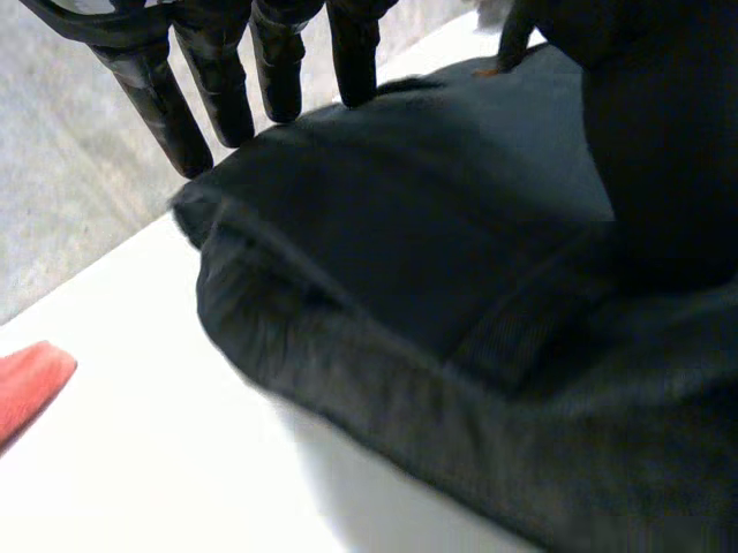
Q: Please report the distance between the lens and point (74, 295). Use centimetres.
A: Point (74, 295) sits 47.0 centimetres from the camera.
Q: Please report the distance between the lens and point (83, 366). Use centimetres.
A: Point (83, 366) sits 29.6 centimetres from the camera.
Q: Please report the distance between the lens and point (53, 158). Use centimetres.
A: Point (53, 158) sits 51.8 centimetres from the camera.
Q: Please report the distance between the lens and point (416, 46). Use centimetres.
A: Point (416, 46) sits 74.0 centimetres from the camera.
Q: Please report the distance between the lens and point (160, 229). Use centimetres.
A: Point (160, 229) sits 52.9 centimetres from the camera.
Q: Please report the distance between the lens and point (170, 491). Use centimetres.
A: Point (170, 491) sits 17.5 centimetres from the camera.
